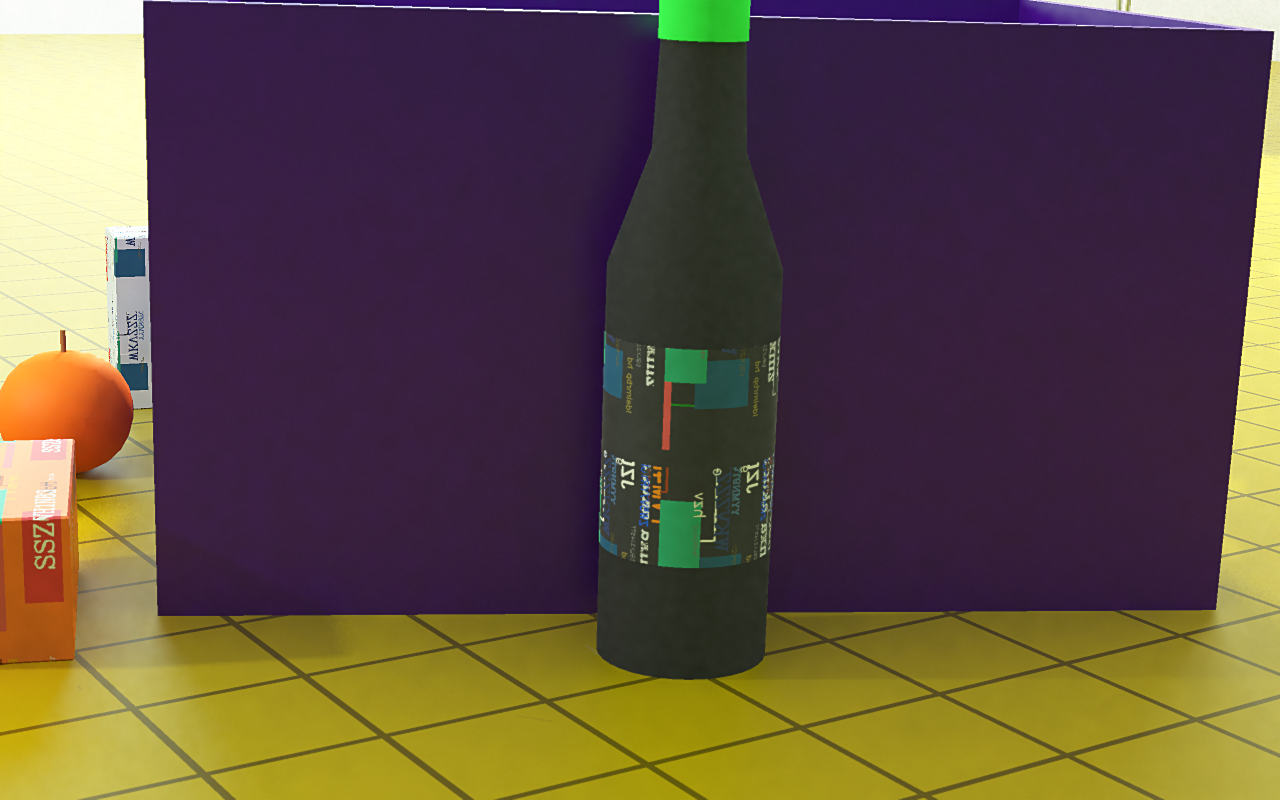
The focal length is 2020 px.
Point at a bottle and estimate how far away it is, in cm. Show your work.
Location: (691, 374)
Opposite edges: (605, 336), (779, 342)
Span in the image = √((779 − 605)² + (342 − 336)²) = 174 px
Real span ≈ 5.8 cm
Distance from the camera = focal length × real span ÷ span in the image = 2020 × 5.8 ÷ 174 = 67.3 cm
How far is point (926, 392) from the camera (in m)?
0.748
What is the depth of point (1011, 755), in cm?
63.6
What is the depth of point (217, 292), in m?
0.711
